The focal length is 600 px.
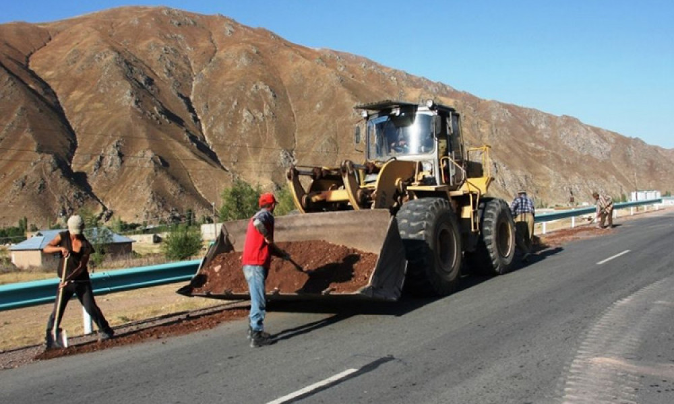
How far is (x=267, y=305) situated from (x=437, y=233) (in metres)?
2.88

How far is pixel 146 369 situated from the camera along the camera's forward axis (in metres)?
6.19

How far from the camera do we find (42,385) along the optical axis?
19.1 ft

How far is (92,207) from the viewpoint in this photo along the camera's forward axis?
7131cm

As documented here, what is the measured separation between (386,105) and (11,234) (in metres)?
62.4

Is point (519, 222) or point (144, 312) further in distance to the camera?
point (519, 222)

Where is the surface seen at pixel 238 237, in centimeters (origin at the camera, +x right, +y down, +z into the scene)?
(-158, 57, 968)

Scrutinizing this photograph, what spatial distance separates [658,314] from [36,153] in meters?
79.5

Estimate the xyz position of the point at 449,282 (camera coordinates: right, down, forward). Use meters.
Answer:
(1.77, 1.26, 9.43)

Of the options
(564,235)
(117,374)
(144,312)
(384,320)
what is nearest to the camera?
(117,374)

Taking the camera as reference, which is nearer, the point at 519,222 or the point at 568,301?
the point at 568,301

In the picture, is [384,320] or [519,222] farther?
[519,222]

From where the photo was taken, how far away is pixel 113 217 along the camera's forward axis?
231ft

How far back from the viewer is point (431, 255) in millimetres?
8852

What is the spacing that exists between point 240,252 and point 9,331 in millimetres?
6492

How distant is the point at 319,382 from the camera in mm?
5430

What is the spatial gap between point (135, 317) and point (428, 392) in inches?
254

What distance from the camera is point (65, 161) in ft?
252

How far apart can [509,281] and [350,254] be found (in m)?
3.58

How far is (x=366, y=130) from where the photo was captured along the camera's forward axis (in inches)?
454

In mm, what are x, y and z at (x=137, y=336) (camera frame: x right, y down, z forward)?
(-2613, 1764, 7883)

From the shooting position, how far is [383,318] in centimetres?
796

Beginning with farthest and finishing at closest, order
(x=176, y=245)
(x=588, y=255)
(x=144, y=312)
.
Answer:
(x=176, y=245), (x=588, y=255), (x=144, y=312)
